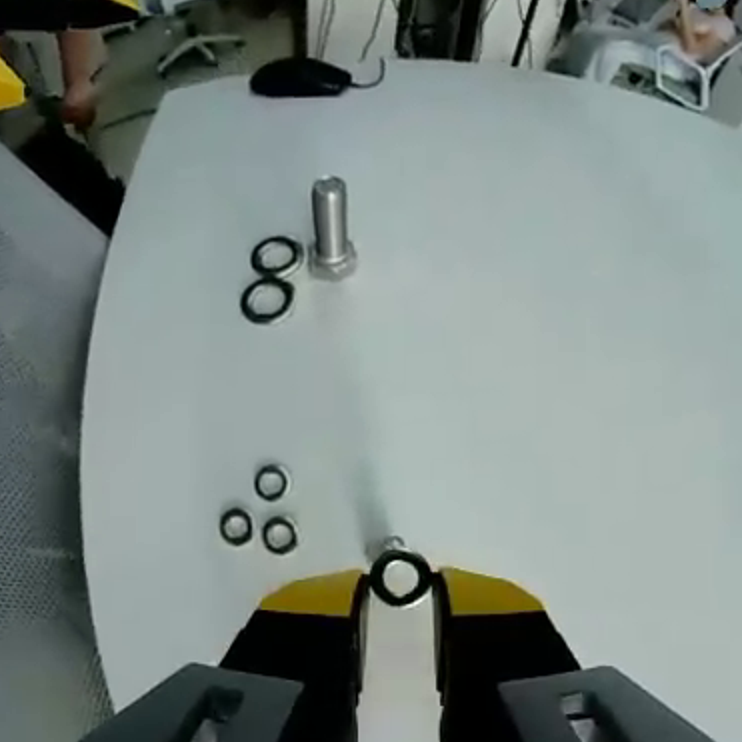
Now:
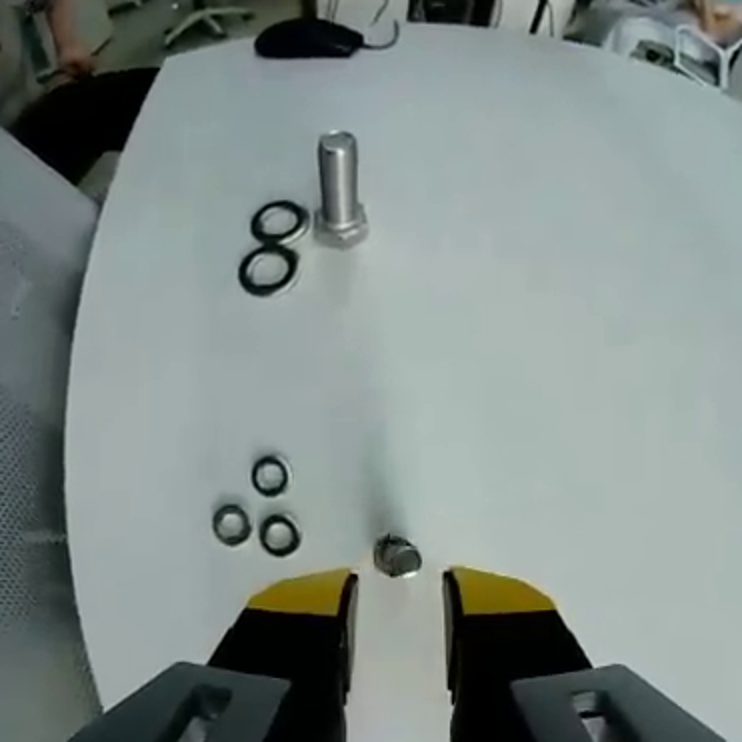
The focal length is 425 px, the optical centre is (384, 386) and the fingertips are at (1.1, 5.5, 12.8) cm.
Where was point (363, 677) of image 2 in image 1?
[372, 678]
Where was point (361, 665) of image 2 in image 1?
[371, 666]
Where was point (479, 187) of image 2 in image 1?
[459, 220]
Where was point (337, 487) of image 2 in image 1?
[332, 492]
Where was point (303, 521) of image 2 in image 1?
[301, 522]
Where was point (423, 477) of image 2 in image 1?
[409, 484]
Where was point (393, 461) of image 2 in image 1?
[383, 470]
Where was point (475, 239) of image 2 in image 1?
[455, 269]
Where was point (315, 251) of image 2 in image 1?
[309, 283]
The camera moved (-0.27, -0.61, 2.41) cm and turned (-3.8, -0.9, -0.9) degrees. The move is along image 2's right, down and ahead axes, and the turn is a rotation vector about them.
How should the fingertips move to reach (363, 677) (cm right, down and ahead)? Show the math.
In image 1: (372, 678)
Lens distortion: too large to triangulate
Estimated depth ≈ 15.5 cm
Right of the camera ≈ -1.0 cm
Down from the camera ≈ 12.8 cm
Offset = (right, down, depth) - fingertips = (-1.0, 12.8, 15.5) - (1.1, 5.5, 12.8) = (-2.1, 7.3, 2.7) cm
Would closing now pinch that exact spot? no
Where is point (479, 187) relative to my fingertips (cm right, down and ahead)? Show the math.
In image 1: (459, 220)
Lens distortion: too large to triangulate
Estimated depth ≈ 25.9 cm
Right of the camera ≈ 6.3 cm
Down from the camera ≈ -13.4 cm
Offset = (right, down, depth) - fingertips = (6.3, -13.4, 25.9) - (1.1, 5.5, 12.8) = (5.2, -18.9, 13.1) cm
Would closing now pinch that exact spot? no
